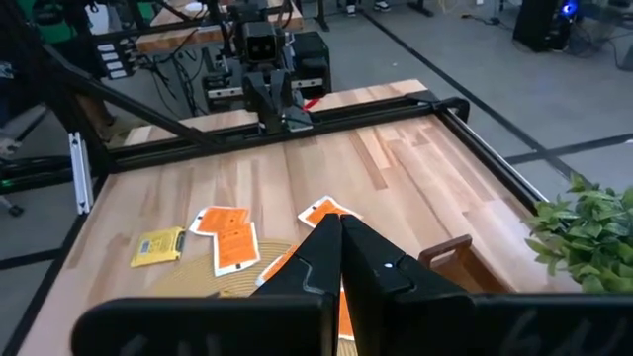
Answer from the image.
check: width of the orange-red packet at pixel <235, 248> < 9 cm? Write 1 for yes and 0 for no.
1
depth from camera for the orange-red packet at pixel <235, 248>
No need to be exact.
Depth: 19 in.
